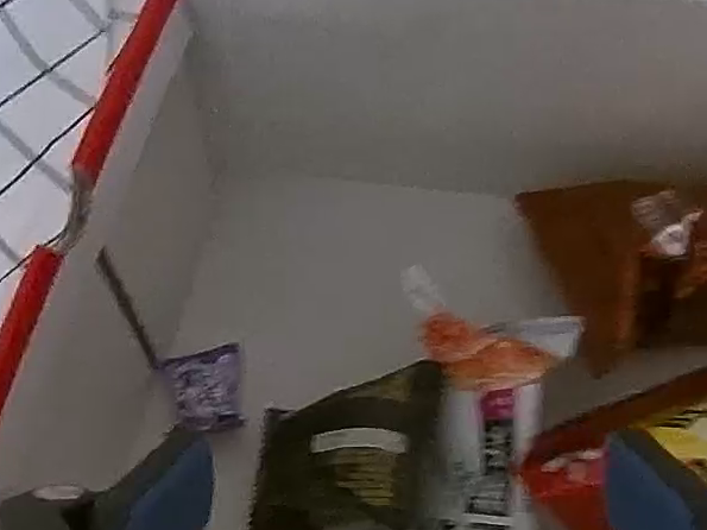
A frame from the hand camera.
Is the black packet @ (343, 471) too wide to be grasped by fingers that can open only to 3 cm? (Y/N)
Y

The small purple sweet @ (203, 387) needs to end up where the cardboard box @ (540, 25) is; how far left/right, up/down and forward/back should it go by the camera's axes?
right 11.7 cm; up 12.6 cm; back 0.9 cm

Is the small purple sweet @ (203, 387) to the right of the black packet @ (343, 471) or to the left of it, in the image?
left

In the image, to move the black packet @ (343, 471) to the small purple sweet @ (203, 387), is the direction down or up?
up

